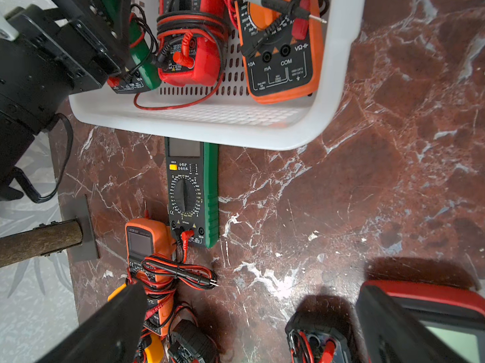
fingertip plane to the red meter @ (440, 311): 4.7 cm
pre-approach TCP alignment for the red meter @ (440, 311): Right by 14.6 cm, then down by 8.3 cm
